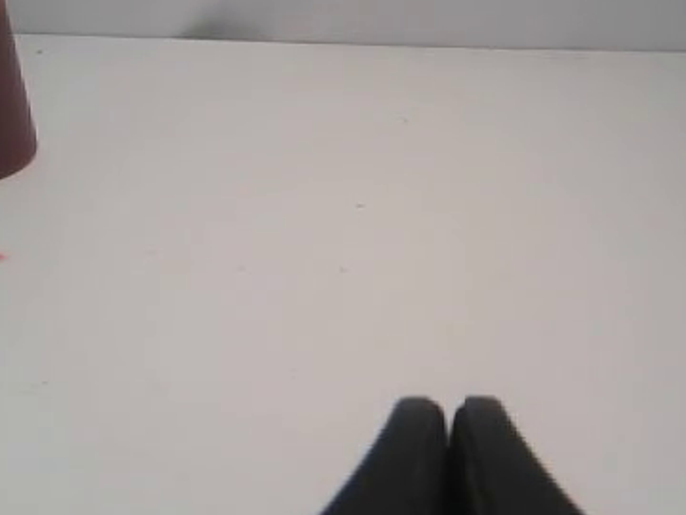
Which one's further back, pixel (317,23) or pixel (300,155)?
Pixel (317,23)
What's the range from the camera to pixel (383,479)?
About 9.4 centimetres
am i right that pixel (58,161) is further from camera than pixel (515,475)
Yes
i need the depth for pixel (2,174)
About 54.0 centimetres
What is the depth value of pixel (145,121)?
About 59.9 centimetres
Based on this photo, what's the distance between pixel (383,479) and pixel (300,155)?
About 47.5 centimetres
